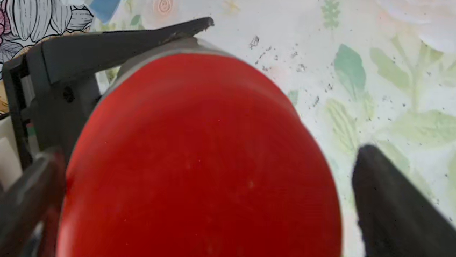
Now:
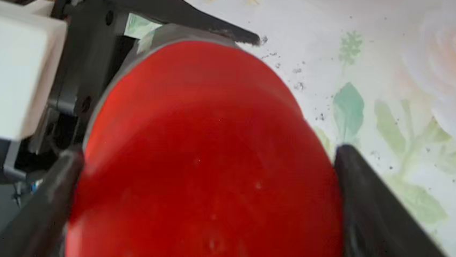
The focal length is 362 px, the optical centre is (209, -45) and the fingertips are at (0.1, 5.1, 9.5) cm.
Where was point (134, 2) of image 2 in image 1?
[79, 68]
